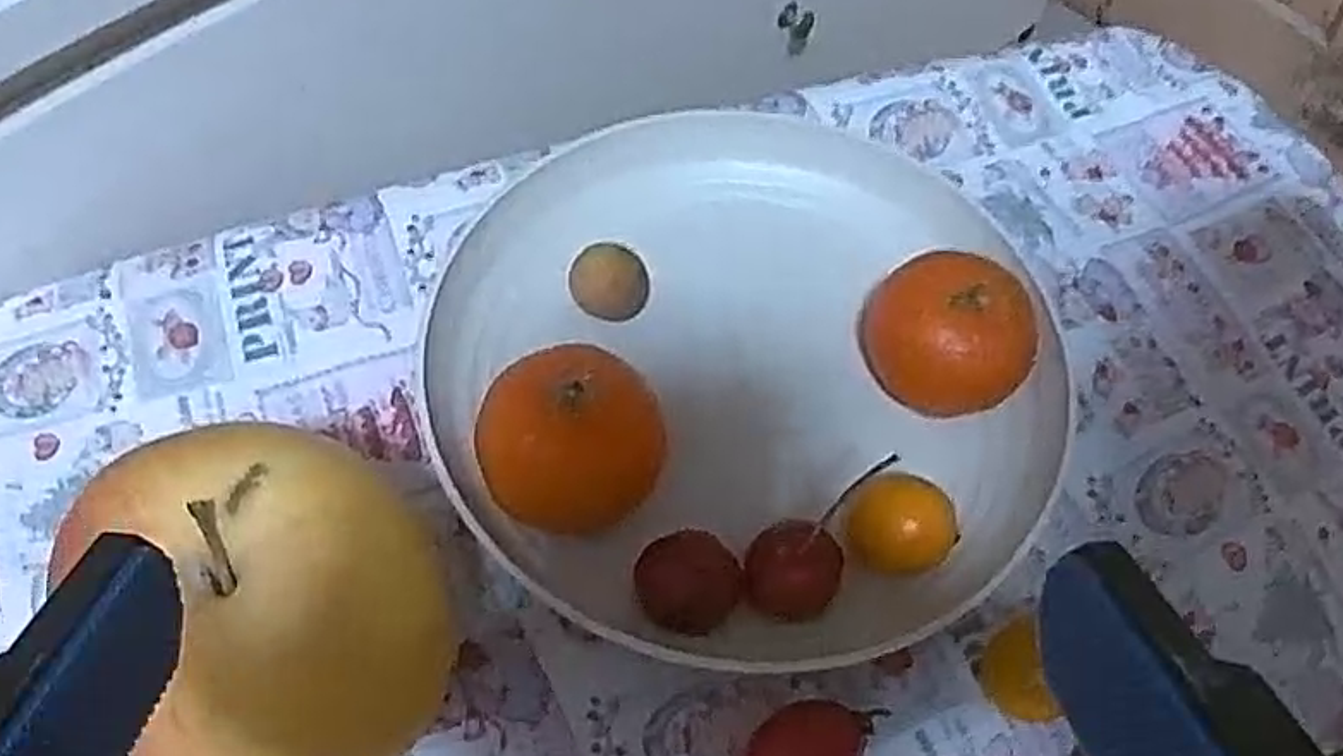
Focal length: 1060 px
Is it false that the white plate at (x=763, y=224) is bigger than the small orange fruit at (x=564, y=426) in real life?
no

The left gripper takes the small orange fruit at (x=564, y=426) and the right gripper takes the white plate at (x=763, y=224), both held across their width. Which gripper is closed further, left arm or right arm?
left arm

